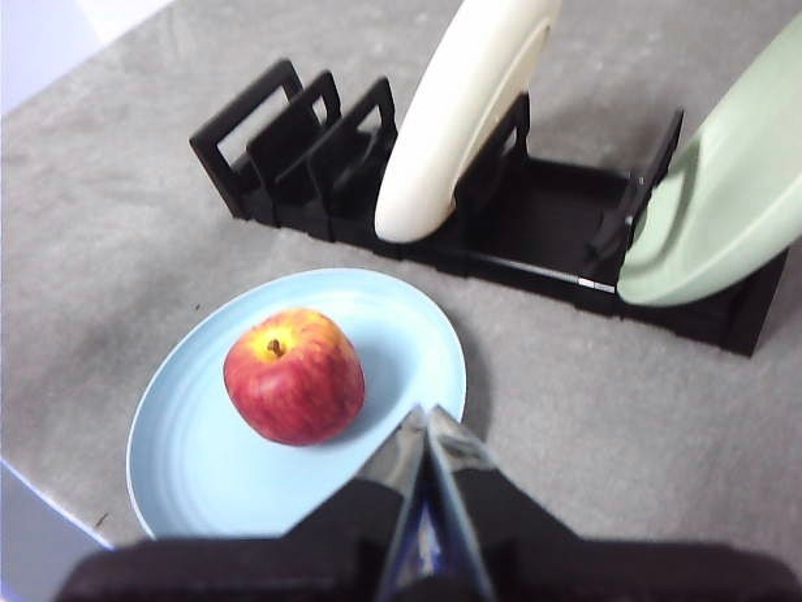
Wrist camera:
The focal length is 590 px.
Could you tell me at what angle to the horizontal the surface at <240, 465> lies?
~2°.
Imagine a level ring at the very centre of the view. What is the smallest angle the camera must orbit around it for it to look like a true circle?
~42°.
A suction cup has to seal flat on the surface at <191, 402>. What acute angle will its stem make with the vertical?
~24°.
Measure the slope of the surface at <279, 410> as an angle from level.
~67°.
